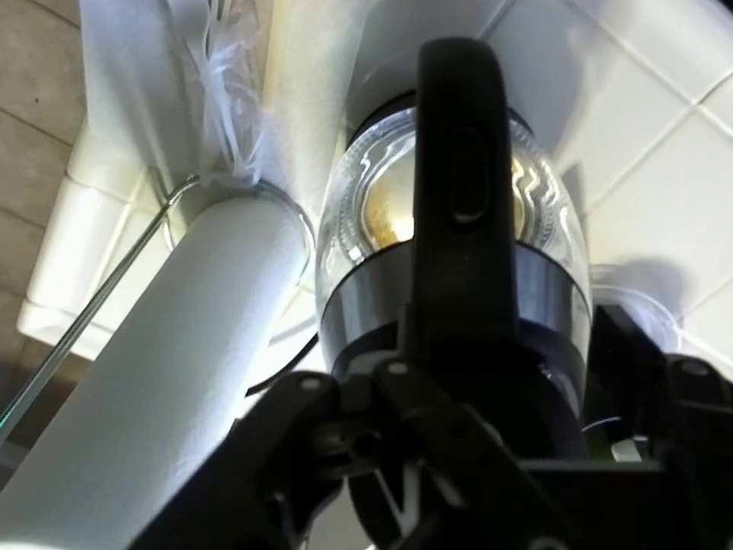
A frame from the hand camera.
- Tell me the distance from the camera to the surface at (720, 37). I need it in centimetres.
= 35.3
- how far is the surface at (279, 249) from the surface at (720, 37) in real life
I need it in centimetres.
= 33.7
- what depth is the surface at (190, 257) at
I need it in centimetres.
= 39.7
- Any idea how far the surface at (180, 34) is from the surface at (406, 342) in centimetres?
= 31.6
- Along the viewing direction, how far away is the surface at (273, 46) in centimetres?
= 37.6
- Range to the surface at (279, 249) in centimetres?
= 43.1
